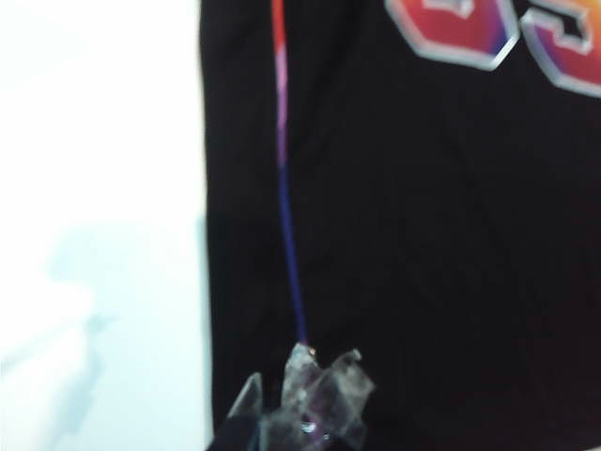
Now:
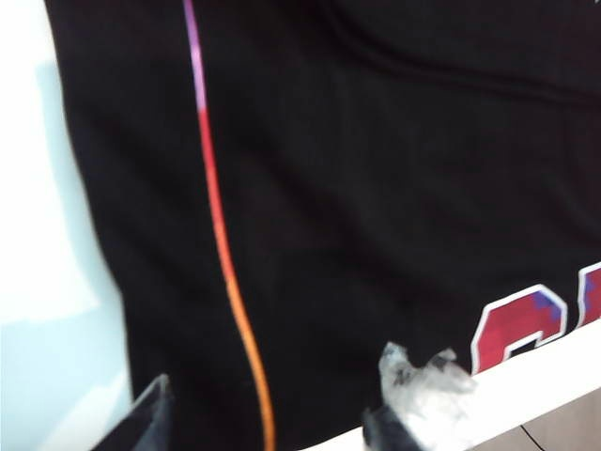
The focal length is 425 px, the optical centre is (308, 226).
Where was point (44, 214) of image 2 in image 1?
[168, 244]
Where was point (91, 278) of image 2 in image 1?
[196, 302]
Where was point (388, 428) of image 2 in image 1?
on the gripper
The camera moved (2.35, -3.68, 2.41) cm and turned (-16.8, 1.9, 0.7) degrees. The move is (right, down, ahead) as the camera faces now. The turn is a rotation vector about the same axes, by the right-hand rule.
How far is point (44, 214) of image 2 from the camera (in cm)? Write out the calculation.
Same point in image 1: (168, 244)
Lens distortion: small
Corrected for the turn = (168, 244) rotated by (16.8, -1.9, -0.7) degrees = (147, 118)
Disparity in x = 147 − 44 = 103 px
Pixels from centre = 147 − 308 = -161 px
Depth = (focal length × move right − pixels from centre × move ahead) / disparity = (425 × 2.35 − (-161) × 2.41) / 103 = (998.75 − (-388.01)) / 103 = 1386.76 / 103 = 13.5 cm
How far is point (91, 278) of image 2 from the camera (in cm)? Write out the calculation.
Same point in image 1: (196, 302)
Lens distortion: small
Corrected for the turn = (196, 302) rotated by (16.8, -1.9, -0.7) degrees = (182, 178)
Disparity in y = 178 − 278 = -100 px
Pixels from centre = 178 − 226 = -48 px
Depth = (focal length × move down − pixels from centre × move ahead) / disparity = (425 × (-3.68) − (-48) × 2.41) / (-100) = (-1564 − (-115.68)) / (-100) = -1448.32 / (-100) = 14.5 cm
